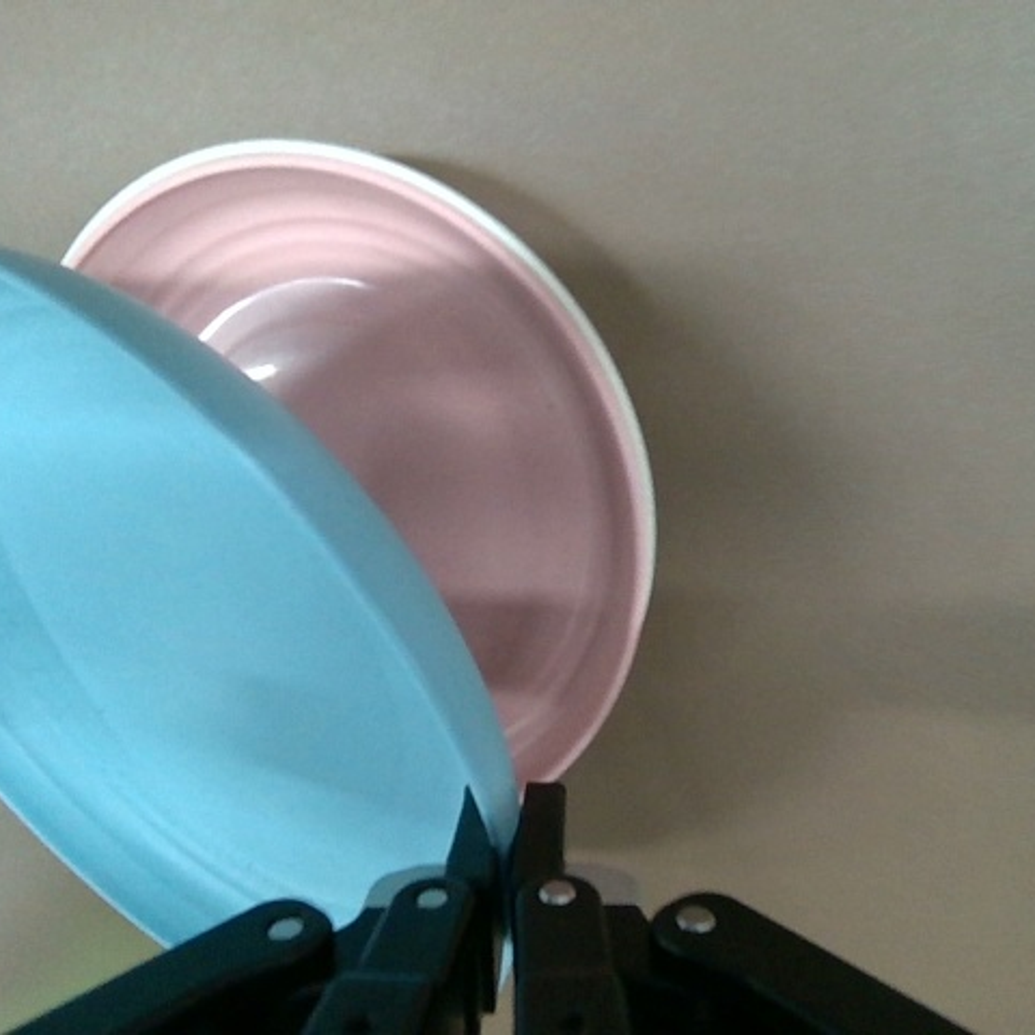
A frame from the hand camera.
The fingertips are 9.4cm off the table.
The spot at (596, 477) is 1.5cm above the table.
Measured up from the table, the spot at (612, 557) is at 1.7cm.
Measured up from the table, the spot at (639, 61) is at 0.0cm.
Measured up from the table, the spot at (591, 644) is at 1.8cm.
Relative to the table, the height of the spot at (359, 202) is 2.5cm.
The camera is 22.2cm above the table.
